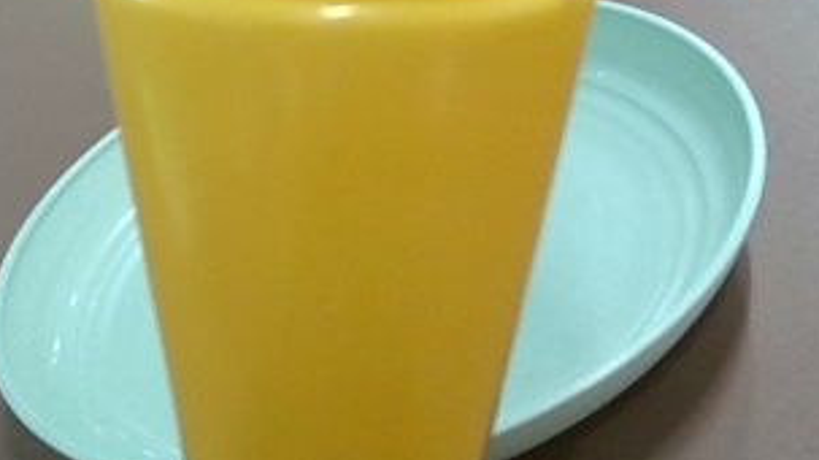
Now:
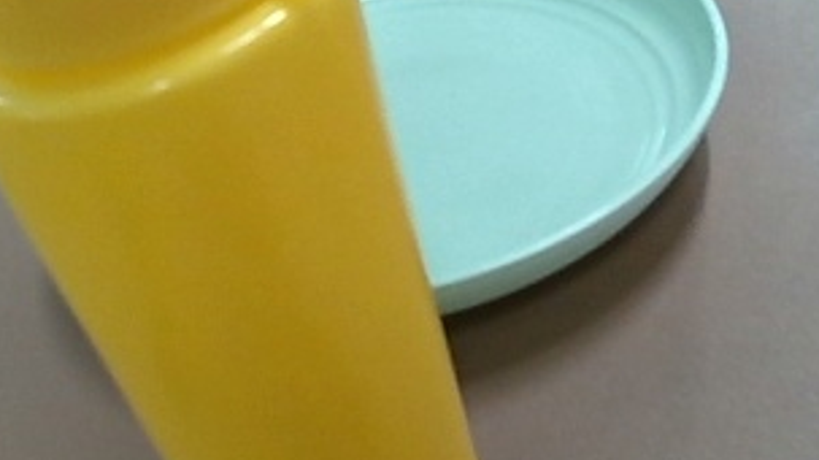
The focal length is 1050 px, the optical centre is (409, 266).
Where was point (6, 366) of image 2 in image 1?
out of view
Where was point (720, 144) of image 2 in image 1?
[762, 250]
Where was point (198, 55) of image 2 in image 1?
moved
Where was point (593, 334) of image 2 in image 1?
out of view
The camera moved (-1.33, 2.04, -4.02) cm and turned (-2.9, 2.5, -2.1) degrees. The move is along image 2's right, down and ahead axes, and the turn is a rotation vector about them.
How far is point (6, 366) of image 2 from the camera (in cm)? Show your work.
Match in image 1: out of view, so can't triangulate
Depth ~ 27.9 cm
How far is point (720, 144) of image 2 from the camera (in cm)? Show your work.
Match in image 1: (762, 250)
Lens distortion: small
Without the rotation = (762, 250) rotated by (2.9, -2.5, 2.1) degrees = (714, 209)
Shift in y = 209 - 144 = 65 px
Pixels from centre = 209 - 266 = -57 px
Depth = (focal length * move down - pixels from centre * move ahead) / shift = (1050 * 2.04 - (-57) * (-4.02)) / 65 = (2142 - 229.14) / 65 = 1912.86 / 65 = 29.4 cm
